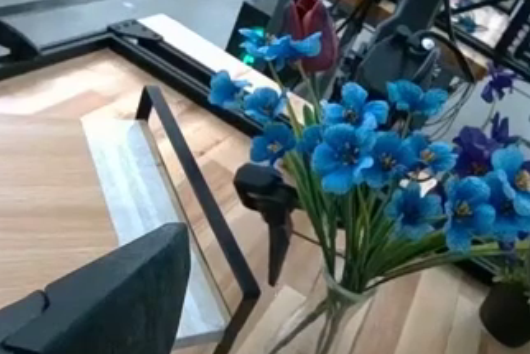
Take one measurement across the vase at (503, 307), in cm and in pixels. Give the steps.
Physical size ≈ 7.6 cm
Edge pixels: (490, 285), (524, 343)
Size in the image = √((524 - 490)² + (343 - 285)²) = 67 px
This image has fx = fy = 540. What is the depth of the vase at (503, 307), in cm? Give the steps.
Depth = focal length · physical size / size in the image = 540 · 7.6 / 67 = 61.3 cm
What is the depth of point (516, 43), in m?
1.98
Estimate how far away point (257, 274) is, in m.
0.55
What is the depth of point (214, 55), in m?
0.87
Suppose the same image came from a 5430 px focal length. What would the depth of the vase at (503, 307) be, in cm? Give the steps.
Depth = focal length · physical size / size in the image = 5430 · 7.6 / 67 = 615.9 cm
